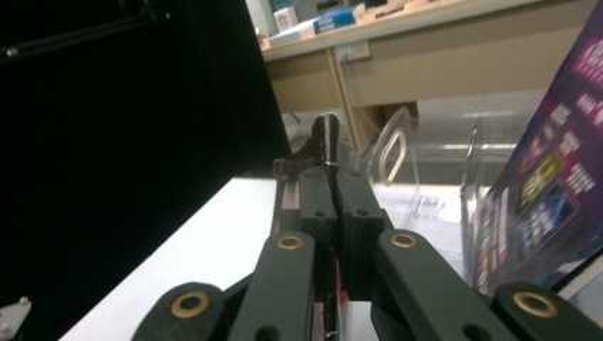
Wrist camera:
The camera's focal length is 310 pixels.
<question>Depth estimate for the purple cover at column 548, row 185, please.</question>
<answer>0.23 meters.</answer>
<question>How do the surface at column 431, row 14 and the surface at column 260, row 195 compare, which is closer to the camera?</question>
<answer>The surface at column 260, row 195.</answer>
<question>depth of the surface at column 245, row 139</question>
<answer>1.65 meters.</answer>
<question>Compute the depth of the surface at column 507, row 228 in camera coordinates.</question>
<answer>0.28 meters.</answer>
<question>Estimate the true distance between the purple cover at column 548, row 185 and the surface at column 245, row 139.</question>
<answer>1.51 meters.</answer>
